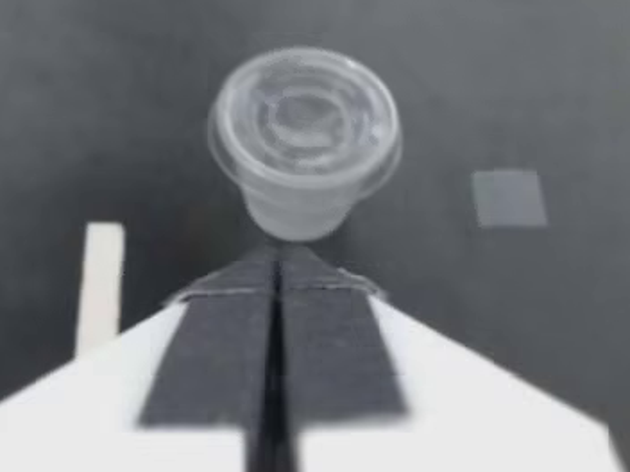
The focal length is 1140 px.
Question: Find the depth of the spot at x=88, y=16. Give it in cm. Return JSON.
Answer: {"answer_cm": 32.2}

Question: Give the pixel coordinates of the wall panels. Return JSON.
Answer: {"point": null}

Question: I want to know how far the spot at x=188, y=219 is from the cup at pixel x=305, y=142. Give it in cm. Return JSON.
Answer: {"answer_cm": 4.2}

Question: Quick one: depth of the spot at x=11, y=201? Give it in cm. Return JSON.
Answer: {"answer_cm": 28.5}

